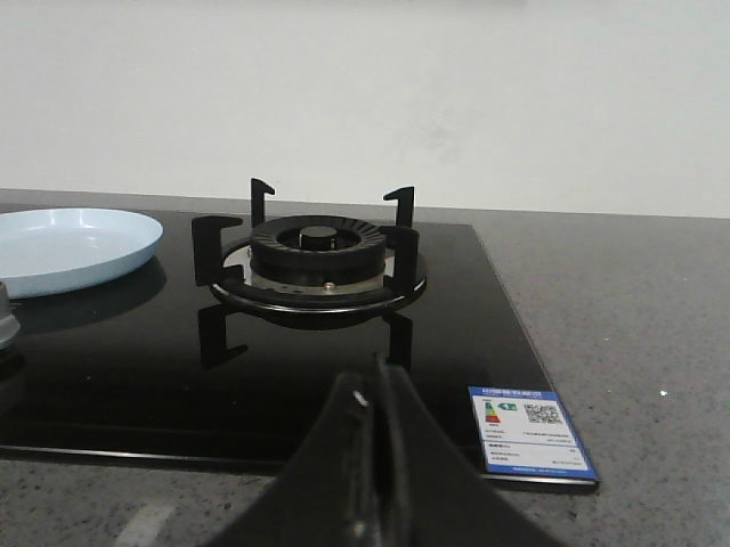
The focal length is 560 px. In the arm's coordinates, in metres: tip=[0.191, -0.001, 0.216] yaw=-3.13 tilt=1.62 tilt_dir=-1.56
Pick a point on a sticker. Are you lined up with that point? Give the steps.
Sticker: at (528, 435)
Spot straight below the gripper: below the picture
Error right in the picture ≈ 0.073 m
Error up in the picture ≈ 0.124 m
Picture right, in the arm's axes = (cos(yaw), sin(yaw)) = (cos(-3.13), sin(-3.13)) = (-1.000, -0.012)
Picture up, in the arm's axes = (-sin(yaw), cos(yaw)) = (0.012, -1.000)
Move = error right × picture right + error up × picture up = 0.073 × (-1.000, -0.012) + 0.124 × (0.012, -1.000) = (-0.072, -0.125) m
Goal = tip + move = (0.191, -0.001) + (-0.072, -0.125) = (0.119, -0.126) m
Distance to move = √((-0.072)² + (-0.125)²) = 0.144 m
Lined up (within 0.02 m)? 0.144 ≥ 0.02, so no
